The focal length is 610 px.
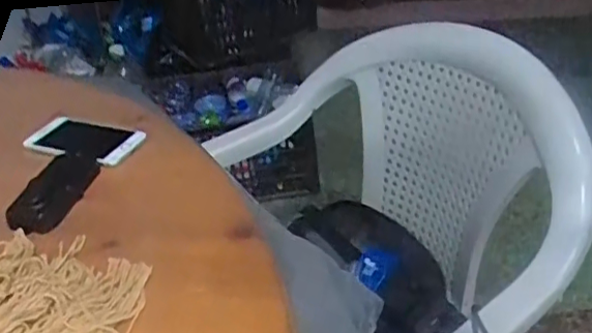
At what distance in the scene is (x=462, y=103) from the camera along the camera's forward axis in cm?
79.1

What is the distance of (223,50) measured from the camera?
1.651 metres

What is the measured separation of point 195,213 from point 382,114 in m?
0.422

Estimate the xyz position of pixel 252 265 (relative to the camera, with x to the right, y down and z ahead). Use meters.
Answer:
(-0.036, 0.080, 0.492)

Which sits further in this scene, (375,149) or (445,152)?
(375,149)

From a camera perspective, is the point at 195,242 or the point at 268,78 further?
the point at 268,78

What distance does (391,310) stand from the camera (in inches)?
35.42

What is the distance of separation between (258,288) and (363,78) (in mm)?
465

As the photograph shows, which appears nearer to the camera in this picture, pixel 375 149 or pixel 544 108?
pixel 544 108

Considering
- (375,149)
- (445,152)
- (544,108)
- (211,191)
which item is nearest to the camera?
(211,191)

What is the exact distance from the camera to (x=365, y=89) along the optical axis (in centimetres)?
87.4

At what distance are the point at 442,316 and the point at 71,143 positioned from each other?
0.558m

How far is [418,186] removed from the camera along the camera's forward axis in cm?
90.4

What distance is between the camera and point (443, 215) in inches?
34.88

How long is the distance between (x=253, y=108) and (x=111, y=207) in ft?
3.270

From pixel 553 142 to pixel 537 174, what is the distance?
0.147 feet

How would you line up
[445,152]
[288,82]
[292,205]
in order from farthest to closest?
[292,205]
[288,82]
[445,152]

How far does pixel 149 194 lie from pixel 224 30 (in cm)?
111.2

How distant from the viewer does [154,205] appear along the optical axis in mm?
567

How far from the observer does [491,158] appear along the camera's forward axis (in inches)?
31.58

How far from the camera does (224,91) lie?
5.156 ft

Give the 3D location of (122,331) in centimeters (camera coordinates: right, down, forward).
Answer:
(-12.9, 12.2, 45.0)

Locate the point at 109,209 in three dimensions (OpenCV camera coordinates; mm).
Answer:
(-175, 40, 569)
